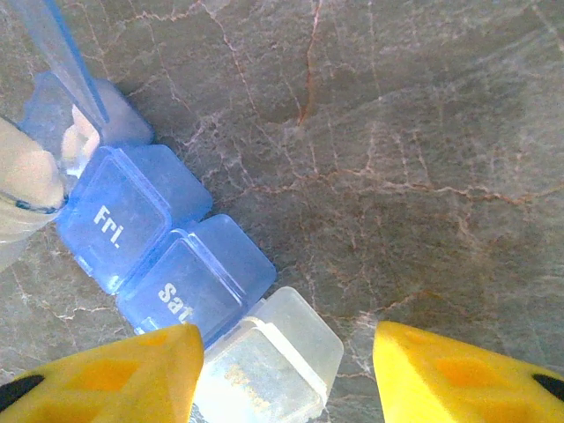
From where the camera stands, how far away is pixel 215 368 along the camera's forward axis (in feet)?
0.30

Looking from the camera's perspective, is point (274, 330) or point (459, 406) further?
point (274, 330)

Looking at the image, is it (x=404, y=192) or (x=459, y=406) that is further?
(x=404, y=192)

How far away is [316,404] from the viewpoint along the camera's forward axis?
85mm

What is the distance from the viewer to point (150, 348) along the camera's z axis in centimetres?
7.4

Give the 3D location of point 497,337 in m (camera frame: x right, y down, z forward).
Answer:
(0.052, 0.032, 0.084)

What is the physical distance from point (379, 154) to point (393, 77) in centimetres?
1.8

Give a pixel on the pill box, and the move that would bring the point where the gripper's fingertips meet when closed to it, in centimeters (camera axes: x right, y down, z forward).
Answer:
(167, 256), offset (-3.1, -2.3, -0.5)

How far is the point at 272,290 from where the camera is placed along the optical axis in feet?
0.34

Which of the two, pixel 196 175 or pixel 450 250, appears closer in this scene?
pixel 450 250

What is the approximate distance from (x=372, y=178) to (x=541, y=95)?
38mm

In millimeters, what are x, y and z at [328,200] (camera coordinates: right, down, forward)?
(11, -2, 92)

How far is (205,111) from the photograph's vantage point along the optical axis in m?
0.10

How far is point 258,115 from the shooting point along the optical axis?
0.09m

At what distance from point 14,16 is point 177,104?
0.07m

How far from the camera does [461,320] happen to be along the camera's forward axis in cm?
8.6

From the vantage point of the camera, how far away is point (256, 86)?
9.2cm
